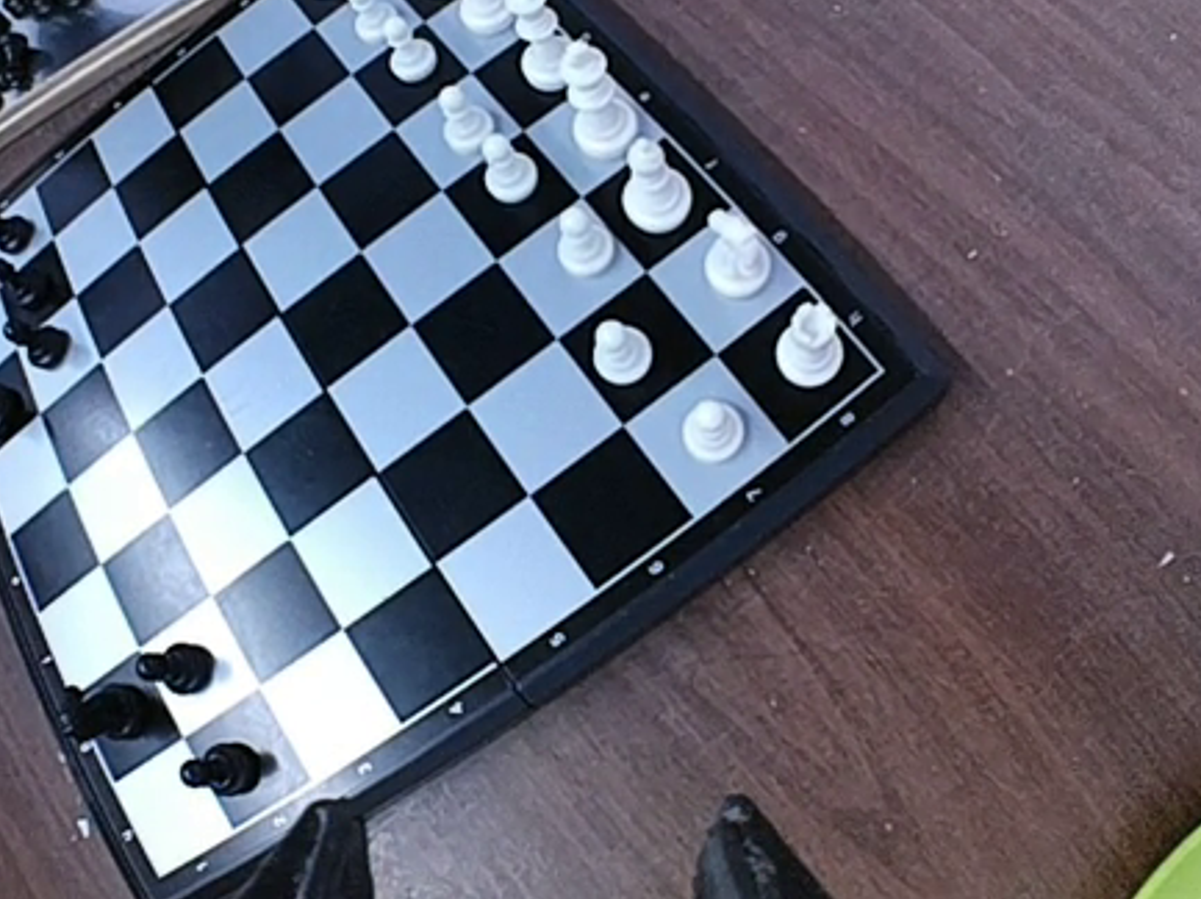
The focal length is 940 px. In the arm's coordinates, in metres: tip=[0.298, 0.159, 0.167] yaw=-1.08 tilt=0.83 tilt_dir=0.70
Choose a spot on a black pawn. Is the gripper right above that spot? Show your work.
Black pawn: pixel (181, 670)
Going straight down, the gripper lands at: (658, 757)
Offset right in the image: about -0.133 m
Offset up in the image: about 0.022 m
Image right, in the arm's axes = (cos(yaw), sin(yaw)) = (cos(-1.08), sin(-1.08)) = (0.471, -0.882)
Image up, in the arm's axes = (-sin(yaw), cos(yaw)) = (0.882, 0.471)
Move = offset right * image right + offset up * image up = -0.133 * (0.471, -0.882) + 0.022 * (0.882, 0.471) = (-0.043, 0.128) m
Target = tip + move = (0.298, 0.159) + (-0.043, 0.128) = (0.255, 0.287) m
Length of the move = sqrt((-0.043)^2 + 0.128^2) = 0.135 m
Lined up (within 0.02 m)? 0.135 >= 0.02, so no
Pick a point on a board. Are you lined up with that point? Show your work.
Board: pixel (328, 453)
Going straight down, the gripper lands at: (658, 757)
Offset right in the image: about -0.089 m
Offset up in the image: about 0.087 m
Image right, in the arm's axes = (cos(yaw), sin(yaw)) = (cos(-1.08), sin(-1.08)) = (0.471, -0.882)
Image up, in the arm's axes = (-sin(yaw), cos(yaw)) = (0.882, 0.471)
Move = offset right * image right + offset up * image up = -0.089 * (0.471, -0.882) + 0.087 * (0.882, 0.471) = (0.035, 0.119) m
Target = tip + move = (0.298, 0.159) + (0.035, 0.119) = (0.333, 0.278) m
Length of the move = sqrt(0.035^2 + 0.119^2) = 0.124 m
Lined up (within 0.02 m)? 0.124 >= 0.02, so no
